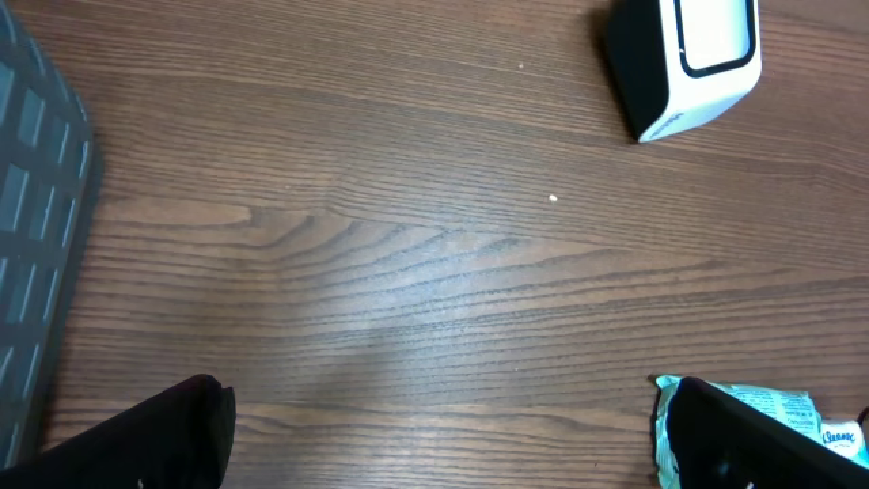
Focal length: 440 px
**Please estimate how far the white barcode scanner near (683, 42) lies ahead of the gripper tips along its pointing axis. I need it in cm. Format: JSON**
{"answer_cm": 26.4}

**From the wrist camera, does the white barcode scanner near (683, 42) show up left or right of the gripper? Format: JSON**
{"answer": "right"}

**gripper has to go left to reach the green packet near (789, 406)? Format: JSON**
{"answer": false}

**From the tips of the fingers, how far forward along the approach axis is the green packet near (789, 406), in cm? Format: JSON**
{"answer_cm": 16.7}

